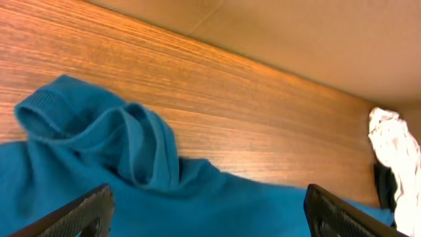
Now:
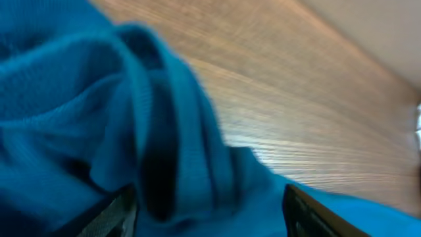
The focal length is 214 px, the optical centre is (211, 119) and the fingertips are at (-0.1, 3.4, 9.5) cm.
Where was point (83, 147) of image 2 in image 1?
[113, 161]
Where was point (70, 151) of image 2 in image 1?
[108, 161]
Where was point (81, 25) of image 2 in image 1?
[110, 105]
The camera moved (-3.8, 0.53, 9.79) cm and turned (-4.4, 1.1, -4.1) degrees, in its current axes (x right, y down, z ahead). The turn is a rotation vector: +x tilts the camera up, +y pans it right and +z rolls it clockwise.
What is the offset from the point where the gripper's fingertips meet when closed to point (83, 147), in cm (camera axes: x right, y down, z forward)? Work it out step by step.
In image 1: (113, 161)
Lens distortion: small
Corrected for the turn = (113, 161) rotated by (4.4, -1.1, 4.1) degrees = (107, 137)
Disparity in x = 107 − 83 = 24 px
Pixels from centre = 107 − 211 = -104 px
Depth = (focal length × move right − pixels from centre × move ahead) / disparity = (214 × (-3.8) − (-104) × 9.79) / 24 = (-813.2 − (-1018.16)) / 24 = 204.96 / 24 = 8.5 cm
Right of the camera = (x − centre x) × depth / focal length = (83 − 211) × 8.5 / 214 = -5.1 cm
Down from the camera = (y − centre y) × depth / focal length = (147 − 119) × 8.5 / 214 = 1.1 cm
Offset = (right, down, depth) − fingertips = (-5.1, 1.1, 8.5) − (-0.1, 3.4, 9.5) = (-5.0, -2.3, -1.0) cm
Between the fingers? no
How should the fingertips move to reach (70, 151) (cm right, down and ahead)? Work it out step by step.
In image 1: (108, 161)
Lens distortion: small
Corrected for the turn = (108, 161) rotated by (4.4, -1.1, 4.1) degrees = (102, 137)
Disparity in x = 102 − 70 = 32 px
Pixels from centre = 102 − 211 = -109 px
Depth = (focal length × move right − pixels from centre × move ahead) / disparity = (214 × (-3.8) − (-109) × 9.79) / 32 = (-813.2 − (-1067.11)) / 32 = 253.91 / 32 = 7.9 cm
Right of the camera = (x − centre x) × depth / focal length = (70 − 211) × 7.9 / 214 = -5.2 cm
Down from the camera = (y − centre y) × depth / focal length = (151 − 119) × 7.9 / 214 = 1.2 cm
Offset = (right, down, depth) − fingertips = (-5.2, 1.2, 7.9) − (-0.1, 3.4, 9.5) = (-5.1, -2.2, -1.6) cm
Between the fingers? no
